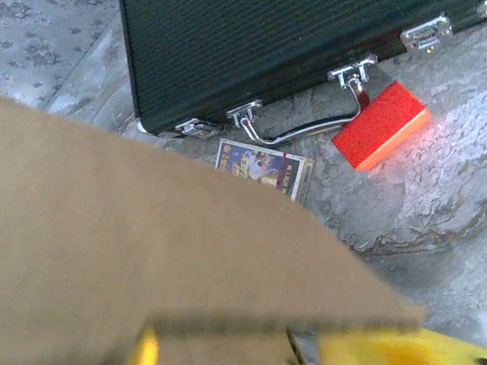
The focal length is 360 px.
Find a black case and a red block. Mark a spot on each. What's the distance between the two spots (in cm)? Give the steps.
Black case: at (224, 35), depth ≈ 28.0 cm
Red block: at (395, 114), depth ≈ 24.3 cm
Gap across the image ≈ 13.4 cm
Depth gap = 28.0 − 24.3 = 3.7 cm
Straight-line distance = √(gap across the image² + depth gap²) = √(13.4² + 3.7²) = 13.9 cm
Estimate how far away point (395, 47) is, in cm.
24.3
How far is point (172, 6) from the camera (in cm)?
31.2
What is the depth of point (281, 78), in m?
0.264
